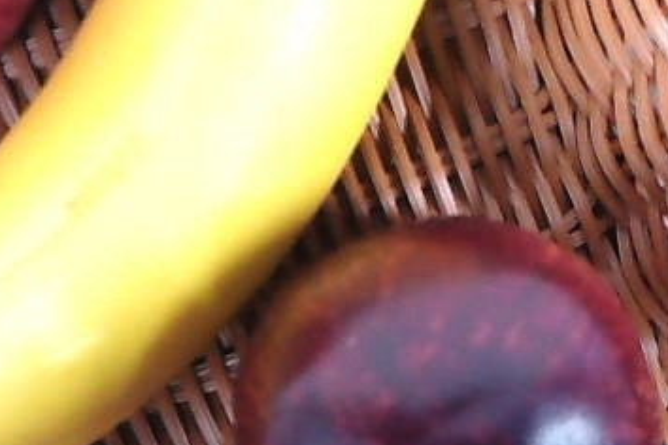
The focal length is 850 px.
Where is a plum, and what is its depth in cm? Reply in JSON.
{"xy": [451, 436], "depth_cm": 9.6}
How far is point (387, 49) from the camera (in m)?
0.12
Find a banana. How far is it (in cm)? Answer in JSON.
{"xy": [153, 149], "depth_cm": 11.2}
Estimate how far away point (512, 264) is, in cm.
10.6
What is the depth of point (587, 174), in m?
0.16
